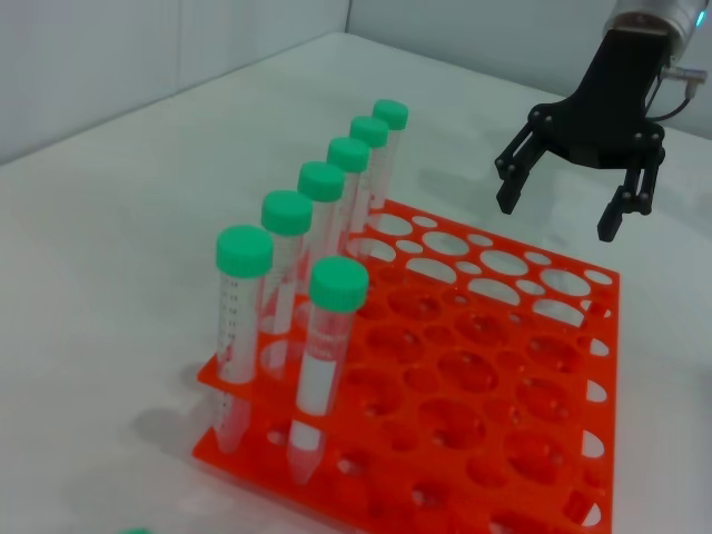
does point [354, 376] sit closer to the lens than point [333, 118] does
Yes.
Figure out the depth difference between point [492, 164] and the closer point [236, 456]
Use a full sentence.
Behind point [236, 456], at a greater camera distance, sits point [492, 164], by 35 centimetres.
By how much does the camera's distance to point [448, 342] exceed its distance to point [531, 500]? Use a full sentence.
The depth of point [448, 342] exceeds that of point [531, 500] by 7 centimetres.
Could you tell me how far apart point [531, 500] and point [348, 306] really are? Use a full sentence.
Taking depth into account, point [531, 500] and point [348, 306] are 10 centimetres apart.
